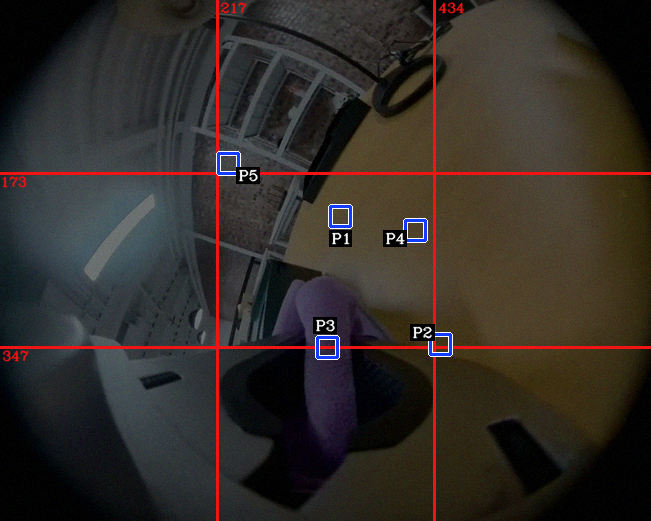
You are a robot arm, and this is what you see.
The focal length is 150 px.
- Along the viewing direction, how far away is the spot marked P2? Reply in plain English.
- Relative to the camera, the spot marked P2 sits at a depth of 69 millimetres.
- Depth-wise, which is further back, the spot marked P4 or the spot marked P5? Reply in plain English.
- Between the spot marked P4 and the spot marked P5, the more distant from the lens is the spot marked P5.
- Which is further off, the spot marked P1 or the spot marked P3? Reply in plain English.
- Checking the spot marked P1 against the spot marked P3, the farther from the camera turns out to be the spot marked P1.
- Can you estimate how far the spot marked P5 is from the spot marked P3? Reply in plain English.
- Going straight from the spot marked P3 to the spot marked P5 covers 2865 millimetres.
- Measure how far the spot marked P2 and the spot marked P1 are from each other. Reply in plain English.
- The Euclidean distance from the spot marked P2 to the spot marked P1 measures 212 millimetres.
